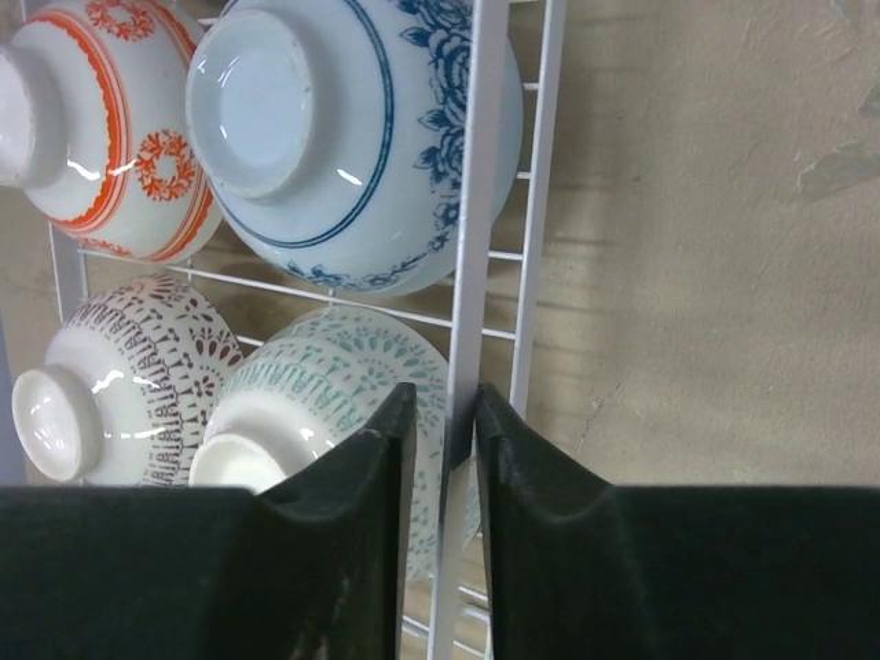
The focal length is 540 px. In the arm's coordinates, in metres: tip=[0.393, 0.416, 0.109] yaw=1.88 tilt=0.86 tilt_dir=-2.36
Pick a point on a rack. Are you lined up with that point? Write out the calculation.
Rack: pixel (465, 323)
Where the gripper would land if lowered vertically: (546, 346)
Error right in the picture ≈ 0.013 m (as if seen from straight overhead; perspective puts the point's pixel left of the landing spot)
Error up in the picture ≈ 0.022 m
Picture right, in the arm's axes = (cos(yaw), sin(yaw)) = (cos(1.88), sin(1.88)) = (-0.304, 0.953)
Picture up, in the arm's axes = (-sin(yaw), cos(yaw)) = (-0.953, -0.304)
Move = error right × picture right + error up × picture up = 0.013 × (-0.304, 0.953) + 0.022 × (-0.953, -0.304) = (-0.025, 0.006) m
New position = tip + move = (0.393, 0.416) + (-0.025, 0.006) = (0.368, 0.422) m
Length of the move = √((-0.025)² + 0.006²) = 0.026 m
Lined up (within 0.02 m)? 0.026 ≥ 0.02, so no
